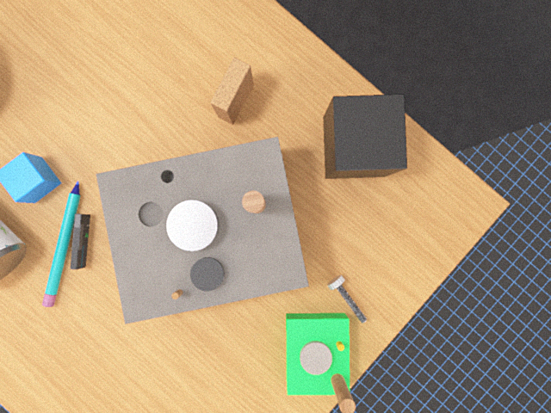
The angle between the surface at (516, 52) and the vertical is 0°.
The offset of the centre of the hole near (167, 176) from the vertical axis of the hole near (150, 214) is 3.8 centimeters.
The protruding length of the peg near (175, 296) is 1.7 centimeters.
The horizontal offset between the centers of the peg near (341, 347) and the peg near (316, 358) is 2.7 centimeters.
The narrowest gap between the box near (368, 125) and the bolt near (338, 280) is 10.4 centimeters.
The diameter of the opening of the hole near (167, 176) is 1.2 centimeters.
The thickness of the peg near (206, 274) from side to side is 3.0 centimeters.
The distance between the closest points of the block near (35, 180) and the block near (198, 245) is 6.9 centimeters.
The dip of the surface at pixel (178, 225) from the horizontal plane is 0°.
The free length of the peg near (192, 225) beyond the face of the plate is 1.7 centimeters.
